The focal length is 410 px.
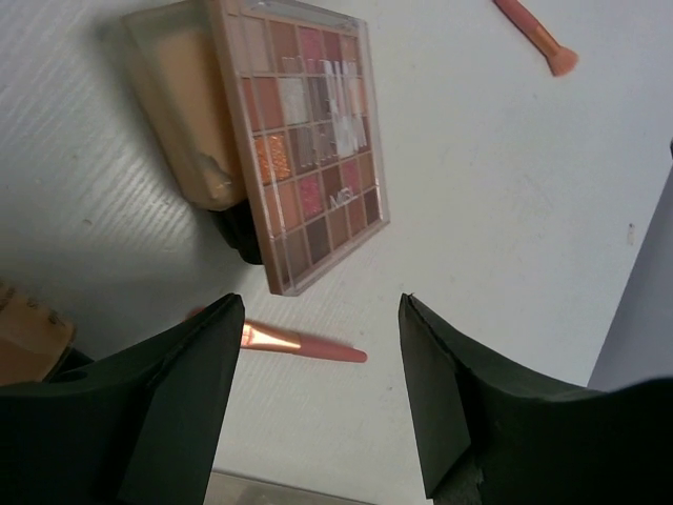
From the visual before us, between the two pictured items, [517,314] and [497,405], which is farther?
[517,314]

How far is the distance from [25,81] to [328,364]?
18.7 centimetres

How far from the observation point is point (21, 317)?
121 mm

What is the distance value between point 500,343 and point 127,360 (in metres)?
0.334

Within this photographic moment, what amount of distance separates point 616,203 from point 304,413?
450mm

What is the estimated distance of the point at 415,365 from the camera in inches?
4.66

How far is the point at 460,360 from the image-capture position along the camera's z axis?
0.088m

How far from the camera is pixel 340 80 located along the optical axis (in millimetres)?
187

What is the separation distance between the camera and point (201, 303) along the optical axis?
18.5 cm

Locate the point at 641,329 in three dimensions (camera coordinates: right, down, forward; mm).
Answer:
(393, 91, 524)

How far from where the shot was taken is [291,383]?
0.739 ft

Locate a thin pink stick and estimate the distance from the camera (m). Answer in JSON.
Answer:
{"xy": [300, 345], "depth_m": 0.213}

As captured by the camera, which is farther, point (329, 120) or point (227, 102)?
point (329, 120)

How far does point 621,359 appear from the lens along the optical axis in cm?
52.3

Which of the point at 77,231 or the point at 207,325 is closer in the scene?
the point at 207,325

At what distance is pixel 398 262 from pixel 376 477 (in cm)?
15.2

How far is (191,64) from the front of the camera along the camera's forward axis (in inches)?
5.40

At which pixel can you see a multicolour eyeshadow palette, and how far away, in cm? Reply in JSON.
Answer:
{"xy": [310, 137], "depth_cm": 16.9}

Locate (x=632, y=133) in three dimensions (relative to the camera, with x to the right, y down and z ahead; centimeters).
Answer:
(34.5, -14.7, 47.5)

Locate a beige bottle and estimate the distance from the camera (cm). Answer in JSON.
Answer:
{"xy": [184, 116], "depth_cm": 14.0}
